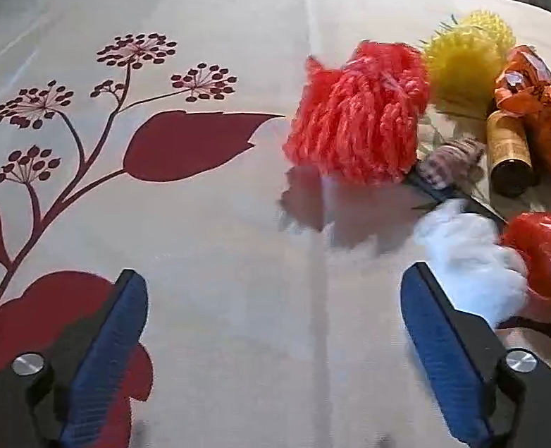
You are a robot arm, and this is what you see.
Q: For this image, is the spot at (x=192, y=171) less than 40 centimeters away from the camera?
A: Yes.
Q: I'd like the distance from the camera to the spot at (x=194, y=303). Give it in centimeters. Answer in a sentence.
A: The spot at (x=194, y=303) sits 15.9 centimeters from the camera.
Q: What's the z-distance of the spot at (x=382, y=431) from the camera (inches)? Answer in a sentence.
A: The range from the camera to the spot at (x=382, y=431) is 5.2 inches.
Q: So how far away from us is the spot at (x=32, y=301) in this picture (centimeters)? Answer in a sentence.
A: The camera is separated from the spot at (x=32, y=301) by 15.2 centimeters.
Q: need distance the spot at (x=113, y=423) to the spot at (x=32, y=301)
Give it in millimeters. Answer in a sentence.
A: The segment joining the spot at (x=113, y=423) and the spot at (x=32, y=301) has a length of 61 millimeters.
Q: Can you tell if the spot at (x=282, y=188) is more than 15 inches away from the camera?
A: No.
